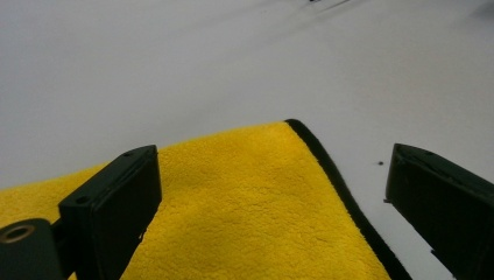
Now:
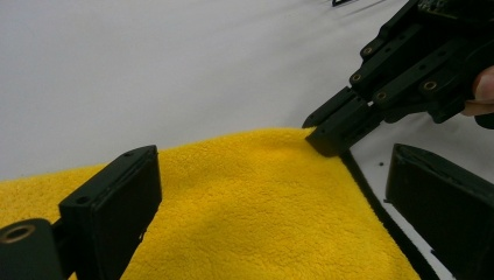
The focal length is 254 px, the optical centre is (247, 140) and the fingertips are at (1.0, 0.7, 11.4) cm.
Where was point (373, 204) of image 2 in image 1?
[350, 209]
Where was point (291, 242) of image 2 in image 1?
[260, 254]
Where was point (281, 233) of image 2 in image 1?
[248, 246]
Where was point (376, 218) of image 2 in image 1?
[353, 224]
